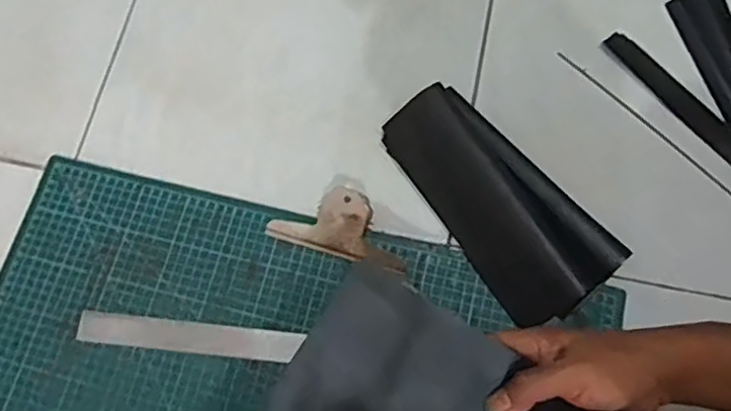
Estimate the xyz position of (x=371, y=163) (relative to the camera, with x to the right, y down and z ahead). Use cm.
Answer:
(0.6, -4.3, 64.2)

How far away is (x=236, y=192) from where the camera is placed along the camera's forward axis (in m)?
0.640

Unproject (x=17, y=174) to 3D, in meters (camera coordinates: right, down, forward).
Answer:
(-0.367, -0.033, 0.661)

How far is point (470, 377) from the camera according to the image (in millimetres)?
438

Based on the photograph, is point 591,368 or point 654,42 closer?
point 591,368

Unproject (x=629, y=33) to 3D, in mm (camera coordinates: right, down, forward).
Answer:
(285, -185, 677)

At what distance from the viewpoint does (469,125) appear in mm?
615

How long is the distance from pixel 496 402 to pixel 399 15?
1.428ft

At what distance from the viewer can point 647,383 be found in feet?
1.336

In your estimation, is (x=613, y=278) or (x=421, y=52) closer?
(x=613, y=278)

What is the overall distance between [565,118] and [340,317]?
0.351m

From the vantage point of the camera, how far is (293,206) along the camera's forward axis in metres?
0.631

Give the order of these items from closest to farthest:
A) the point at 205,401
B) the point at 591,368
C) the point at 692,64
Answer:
the point at 591,368
the point at 205,401
the point at 692,64

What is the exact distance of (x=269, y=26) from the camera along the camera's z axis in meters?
0.694

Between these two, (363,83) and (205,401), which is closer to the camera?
(205,401)

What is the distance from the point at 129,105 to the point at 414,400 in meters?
0.451

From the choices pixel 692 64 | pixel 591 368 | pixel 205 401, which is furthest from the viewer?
pixel 692 64

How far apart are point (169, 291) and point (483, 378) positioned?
1.076 feet

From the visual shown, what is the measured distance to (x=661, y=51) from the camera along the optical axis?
0.669m

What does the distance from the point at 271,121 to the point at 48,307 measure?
0.947 feet

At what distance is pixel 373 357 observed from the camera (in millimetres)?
442

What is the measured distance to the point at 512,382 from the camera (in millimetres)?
430

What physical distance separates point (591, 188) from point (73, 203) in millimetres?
530
